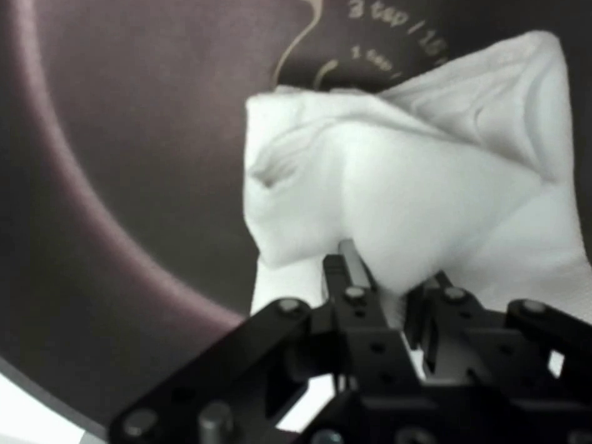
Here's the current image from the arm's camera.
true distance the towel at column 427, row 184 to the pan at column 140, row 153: 10.9 centimeters
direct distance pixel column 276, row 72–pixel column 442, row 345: 10.4 centimeters
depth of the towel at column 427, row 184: 14.9 centimeters
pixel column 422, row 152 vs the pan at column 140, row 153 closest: pixel column 422, row 152
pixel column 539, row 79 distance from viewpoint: 14.7 centimeters
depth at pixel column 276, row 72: 16.0 centimeters
